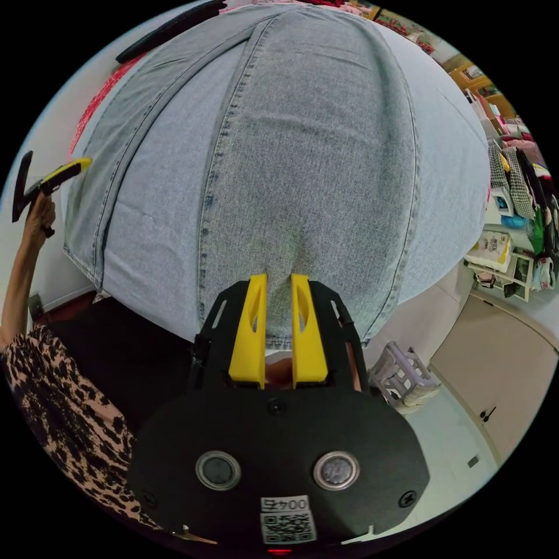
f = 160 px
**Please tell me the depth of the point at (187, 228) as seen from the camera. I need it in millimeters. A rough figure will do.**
171 mm

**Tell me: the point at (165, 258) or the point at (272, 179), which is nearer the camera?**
The point at (272, 179)

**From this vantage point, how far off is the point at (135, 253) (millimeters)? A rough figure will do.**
184 mm

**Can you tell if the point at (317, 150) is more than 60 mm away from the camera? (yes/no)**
Yes

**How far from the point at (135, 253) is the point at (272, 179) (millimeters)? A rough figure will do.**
220 mm

